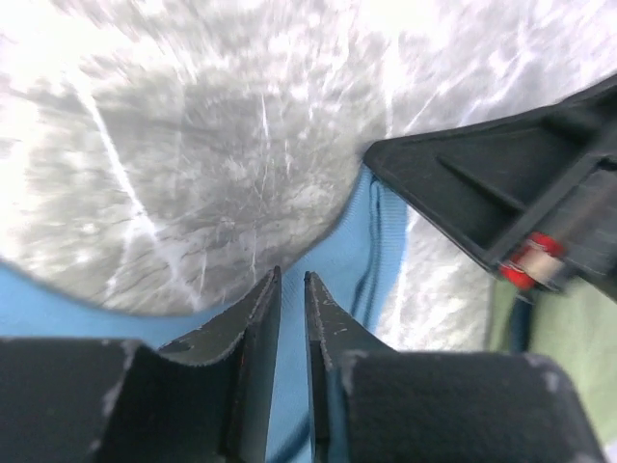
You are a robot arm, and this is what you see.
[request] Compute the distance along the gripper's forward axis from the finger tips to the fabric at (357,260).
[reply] approximately 3.8 cm
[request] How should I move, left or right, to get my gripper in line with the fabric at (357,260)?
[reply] right
